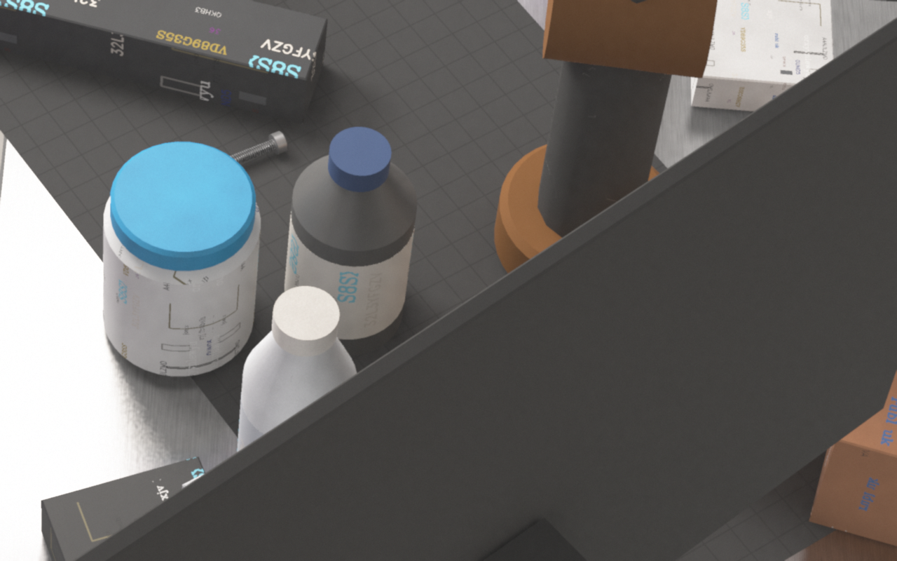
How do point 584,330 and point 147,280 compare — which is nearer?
point 584,330

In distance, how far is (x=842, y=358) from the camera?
146.5 centimetres

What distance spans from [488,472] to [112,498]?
1.289ft

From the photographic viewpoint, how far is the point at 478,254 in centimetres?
176.3

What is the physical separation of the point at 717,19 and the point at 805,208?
54.0 centimetres

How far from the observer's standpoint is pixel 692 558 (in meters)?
1.665

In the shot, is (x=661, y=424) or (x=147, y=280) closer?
(x=661, y=424)

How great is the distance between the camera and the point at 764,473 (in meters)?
1.498

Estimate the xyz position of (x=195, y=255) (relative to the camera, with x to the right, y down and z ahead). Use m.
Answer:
(-0.121, -0.012, 1.619)

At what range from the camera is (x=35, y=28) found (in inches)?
70.58

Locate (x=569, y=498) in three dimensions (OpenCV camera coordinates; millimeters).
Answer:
(48, 87, 1349)

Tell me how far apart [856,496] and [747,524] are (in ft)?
0.192

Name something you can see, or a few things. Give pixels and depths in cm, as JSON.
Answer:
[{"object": "bottle", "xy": [354, 236], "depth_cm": 164.3}, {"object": "jar", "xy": [180, 259], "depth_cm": 161.9}]

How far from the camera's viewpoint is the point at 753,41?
6.011 feet

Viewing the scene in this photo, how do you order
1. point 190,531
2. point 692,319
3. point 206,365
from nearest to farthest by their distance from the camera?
1. point 190,531
2. point 692,319
3. point 206,365

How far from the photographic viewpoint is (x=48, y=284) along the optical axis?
68.02 inches

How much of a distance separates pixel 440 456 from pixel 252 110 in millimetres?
605

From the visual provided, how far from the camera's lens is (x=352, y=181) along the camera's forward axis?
1627 millimetres
